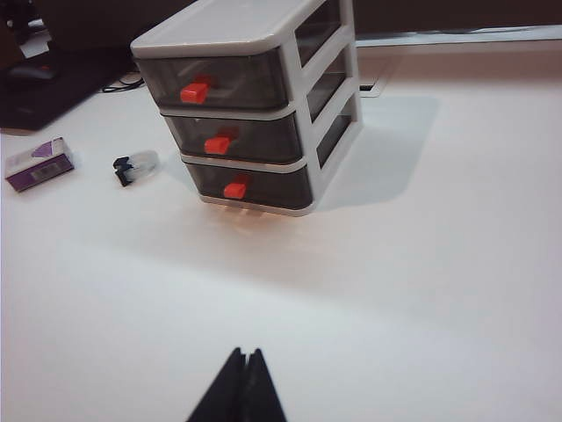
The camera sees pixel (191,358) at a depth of 0.27 m.
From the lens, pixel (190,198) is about 0.42 m away.
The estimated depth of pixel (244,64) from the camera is 0.27 m.
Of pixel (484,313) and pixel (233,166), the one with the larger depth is pixel (233,166).
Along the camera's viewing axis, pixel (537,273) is 0.27 m out.
